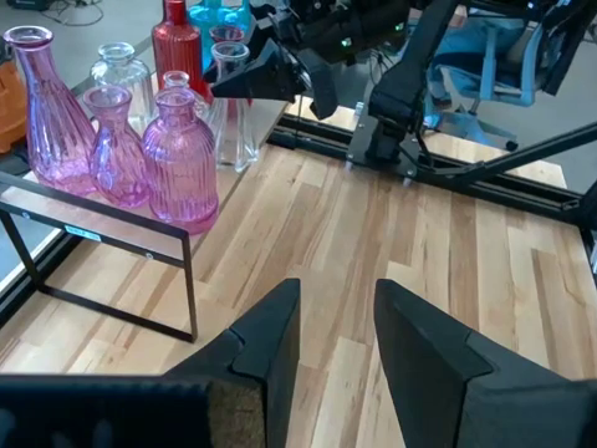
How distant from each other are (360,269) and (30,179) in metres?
0.41

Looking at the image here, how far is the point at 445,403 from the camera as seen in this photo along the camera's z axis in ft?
0.21

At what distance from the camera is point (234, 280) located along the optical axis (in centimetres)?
53.2

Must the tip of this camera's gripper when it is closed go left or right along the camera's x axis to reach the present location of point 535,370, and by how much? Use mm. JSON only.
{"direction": "right", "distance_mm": 23}

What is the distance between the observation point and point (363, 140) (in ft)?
2.42

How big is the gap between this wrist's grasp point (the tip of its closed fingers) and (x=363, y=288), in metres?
0.45

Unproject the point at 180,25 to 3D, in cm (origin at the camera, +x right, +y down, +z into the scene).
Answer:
(-14.0, -23.7, 48.2)

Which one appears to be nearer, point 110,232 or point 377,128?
point 110,232

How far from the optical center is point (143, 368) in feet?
1.44

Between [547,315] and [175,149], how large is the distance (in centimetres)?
53.3

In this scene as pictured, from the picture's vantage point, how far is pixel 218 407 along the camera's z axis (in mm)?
35

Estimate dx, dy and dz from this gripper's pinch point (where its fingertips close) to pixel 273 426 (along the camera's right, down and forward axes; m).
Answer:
(-0.016, 0.012, -0.045)

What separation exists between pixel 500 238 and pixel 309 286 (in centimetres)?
33.9

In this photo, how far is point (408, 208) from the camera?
67.2 centimetres

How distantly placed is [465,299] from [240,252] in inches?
12.64

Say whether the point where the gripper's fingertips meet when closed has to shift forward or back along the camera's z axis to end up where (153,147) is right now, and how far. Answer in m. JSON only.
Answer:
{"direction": "forward", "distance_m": 0.224}

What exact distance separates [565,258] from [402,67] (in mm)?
399

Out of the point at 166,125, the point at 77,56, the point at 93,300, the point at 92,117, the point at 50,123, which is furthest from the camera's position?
the point at 77,56

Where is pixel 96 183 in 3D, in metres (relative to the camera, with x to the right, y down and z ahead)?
(-0.186, -0.037, 0.374)

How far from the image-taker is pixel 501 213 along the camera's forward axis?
2.266 feet

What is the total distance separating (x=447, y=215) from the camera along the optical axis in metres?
0.67

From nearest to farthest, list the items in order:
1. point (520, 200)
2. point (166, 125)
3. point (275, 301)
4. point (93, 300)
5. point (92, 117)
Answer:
point (275, 301) < point (166, 125) < point (92, 117) < point (93, 300) < point (520, 200)

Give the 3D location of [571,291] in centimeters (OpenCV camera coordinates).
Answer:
(40.7, 10.1, 58.7)

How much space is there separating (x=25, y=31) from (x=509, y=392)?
1.328 ft

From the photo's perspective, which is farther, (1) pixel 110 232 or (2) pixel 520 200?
(2) pixel 520 200

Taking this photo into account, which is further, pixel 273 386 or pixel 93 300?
pixel 93 300

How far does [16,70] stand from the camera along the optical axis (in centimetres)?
172.4
